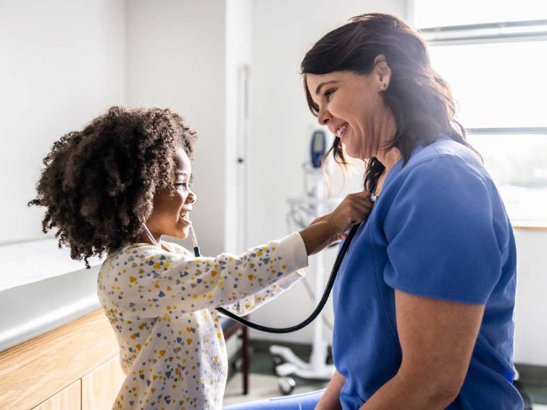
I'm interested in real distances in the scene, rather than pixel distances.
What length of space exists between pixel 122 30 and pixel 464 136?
215 cm

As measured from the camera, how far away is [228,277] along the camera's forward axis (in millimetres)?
856

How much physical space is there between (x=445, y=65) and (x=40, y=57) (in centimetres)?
218

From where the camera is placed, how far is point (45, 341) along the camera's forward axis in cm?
129

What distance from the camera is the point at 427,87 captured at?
3.02 feet

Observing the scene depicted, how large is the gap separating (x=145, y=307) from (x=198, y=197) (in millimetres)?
1729

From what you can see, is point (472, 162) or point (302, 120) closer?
point (472, 162)

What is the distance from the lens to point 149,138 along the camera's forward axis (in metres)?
0.97

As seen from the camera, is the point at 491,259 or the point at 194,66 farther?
the point at 194,66

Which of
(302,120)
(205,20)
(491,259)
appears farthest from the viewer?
(302,120)

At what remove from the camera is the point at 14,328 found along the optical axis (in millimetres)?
1158

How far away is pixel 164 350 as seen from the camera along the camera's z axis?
93cm

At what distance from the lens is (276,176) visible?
3.07 meters

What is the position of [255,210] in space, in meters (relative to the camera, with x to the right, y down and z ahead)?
(-0.11, 0.03, 3.11)

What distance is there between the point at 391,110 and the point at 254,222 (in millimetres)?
2188

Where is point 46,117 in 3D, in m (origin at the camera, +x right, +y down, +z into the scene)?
(-0.97, -0.37, 2.12)

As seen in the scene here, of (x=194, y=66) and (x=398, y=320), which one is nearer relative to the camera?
(x=398, y=320)

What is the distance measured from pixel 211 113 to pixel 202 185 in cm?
37

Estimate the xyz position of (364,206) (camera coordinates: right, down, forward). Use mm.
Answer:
(171, 2, 939)

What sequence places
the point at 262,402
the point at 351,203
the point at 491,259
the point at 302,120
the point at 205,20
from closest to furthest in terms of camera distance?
the point at 491,259 < the point at 351,203 < the point at 262,402 < the point at 205,20 < the point at 302,120

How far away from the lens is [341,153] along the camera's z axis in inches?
49.2

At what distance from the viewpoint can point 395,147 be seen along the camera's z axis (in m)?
0.98

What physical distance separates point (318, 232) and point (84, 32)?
192 centimetres
